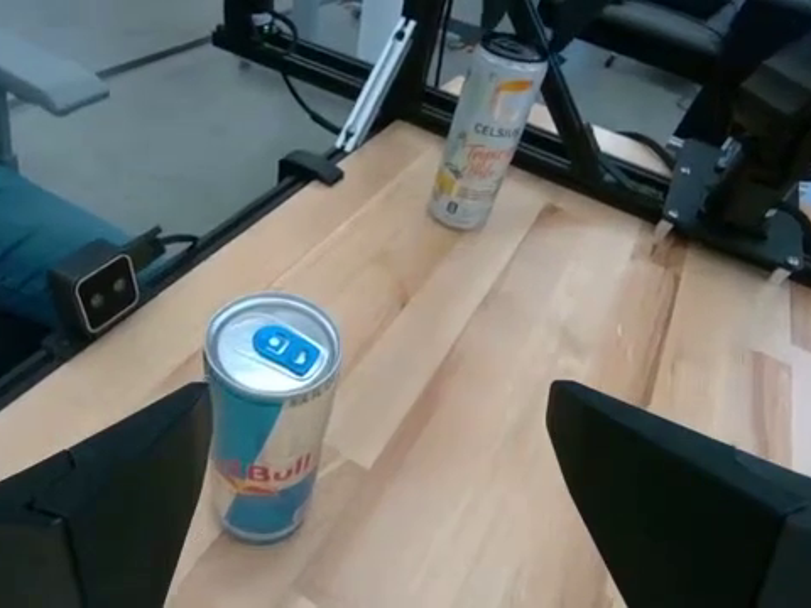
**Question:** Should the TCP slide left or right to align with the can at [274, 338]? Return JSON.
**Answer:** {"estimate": "left"}

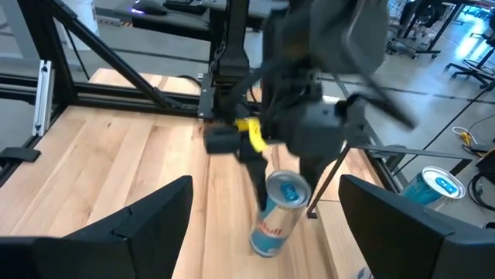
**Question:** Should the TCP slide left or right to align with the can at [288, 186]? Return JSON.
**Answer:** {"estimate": "right"}

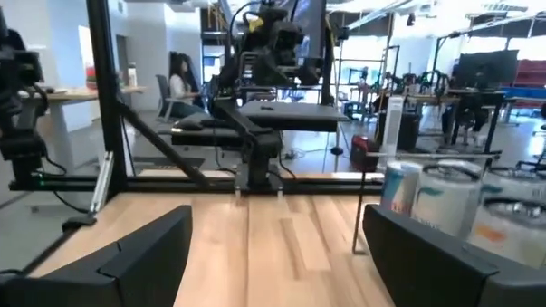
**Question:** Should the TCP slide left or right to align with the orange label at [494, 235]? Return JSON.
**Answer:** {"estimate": "right"}

